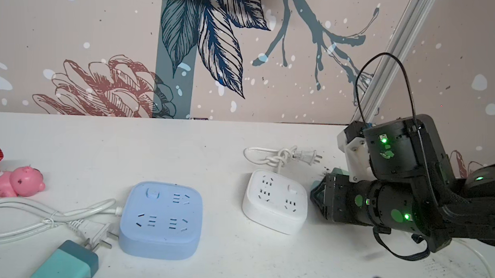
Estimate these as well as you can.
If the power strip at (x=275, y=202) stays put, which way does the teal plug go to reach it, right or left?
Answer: Right
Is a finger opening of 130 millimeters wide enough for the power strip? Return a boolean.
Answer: True
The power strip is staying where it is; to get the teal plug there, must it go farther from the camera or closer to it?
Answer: Farther
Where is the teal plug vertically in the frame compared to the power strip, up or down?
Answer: Down
